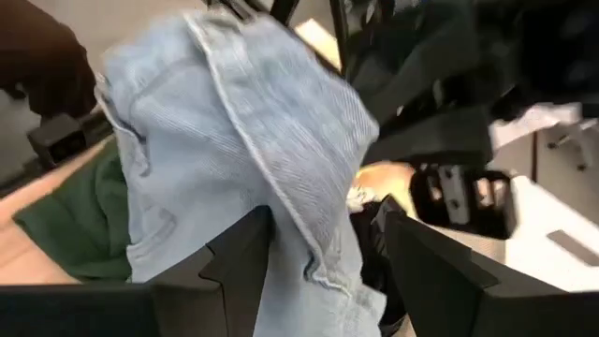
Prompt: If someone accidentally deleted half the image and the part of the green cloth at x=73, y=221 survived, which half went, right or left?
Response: right

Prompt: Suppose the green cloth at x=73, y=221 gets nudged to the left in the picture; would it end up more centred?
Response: no

